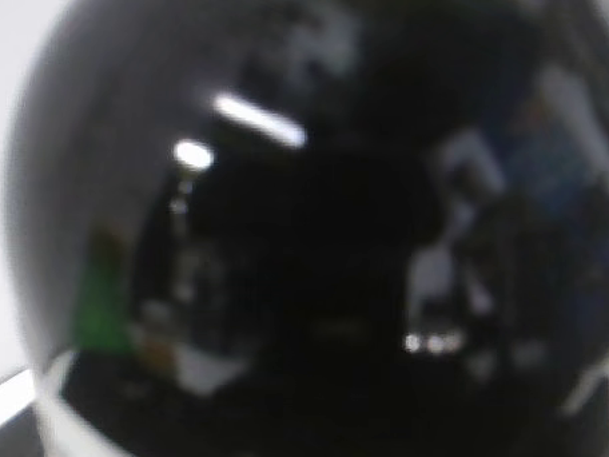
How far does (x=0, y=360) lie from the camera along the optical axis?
348mm

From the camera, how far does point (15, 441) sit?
0.273ft

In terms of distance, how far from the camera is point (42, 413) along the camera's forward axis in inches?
3.58

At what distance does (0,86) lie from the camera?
284 millimetres
